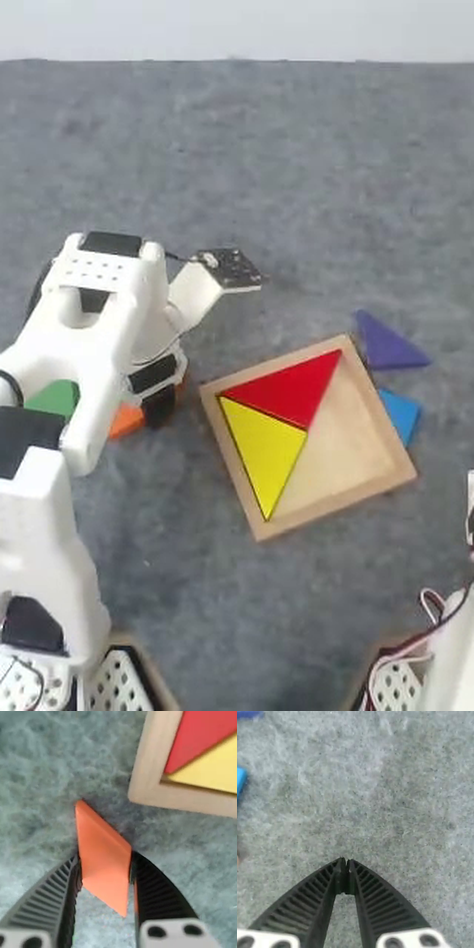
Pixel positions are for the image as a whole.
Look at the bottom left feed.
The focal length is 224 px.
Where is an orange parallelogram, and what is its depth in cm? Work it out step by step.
Position in the image: (103, 854)
Edge pixels: (81, 860), (131, 855)
Apparent size = sqrt((131 - 81)**2 + (860 - 855)**2) = 50 px
Actual size ~ 2.4 cm
Depth = focal length * actual size / apparent size = 224 * 2.4 / 50 = 10.8 cm
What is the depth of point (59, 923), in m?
0.079
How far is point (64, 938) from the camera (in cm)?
7.9
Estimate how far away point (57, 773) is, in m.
0.086
